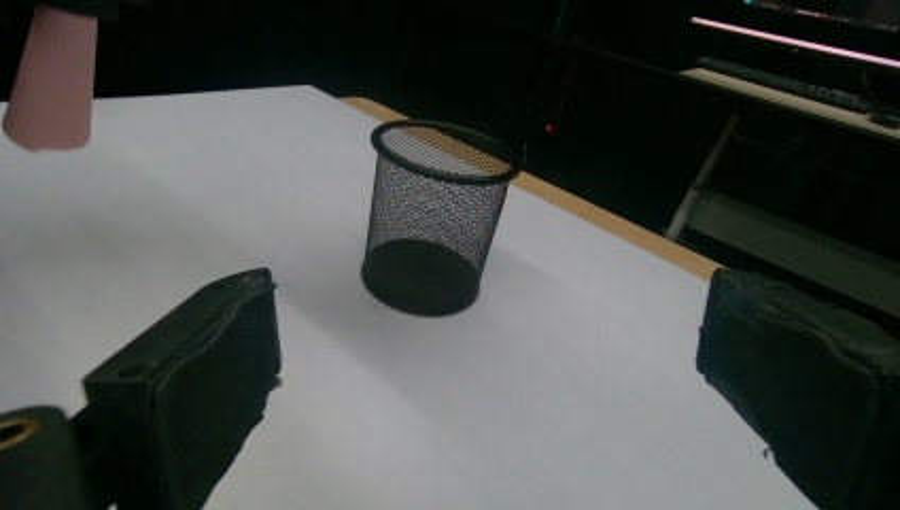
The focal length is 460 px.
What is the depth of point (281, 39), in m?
1.301
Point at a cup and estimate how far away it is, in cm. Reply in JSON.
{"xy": [425, 239], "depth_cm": 26.6}
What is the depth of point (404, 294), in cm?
28.8
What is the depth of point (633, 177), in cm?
167.8
